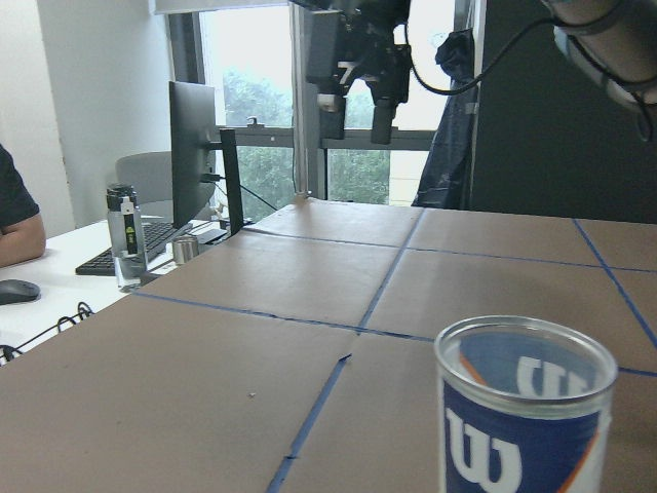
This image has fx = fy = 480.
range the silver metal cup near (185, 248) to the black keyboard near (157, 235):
398 mm
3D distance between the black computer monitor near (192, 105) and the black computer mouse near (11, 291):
577 mm
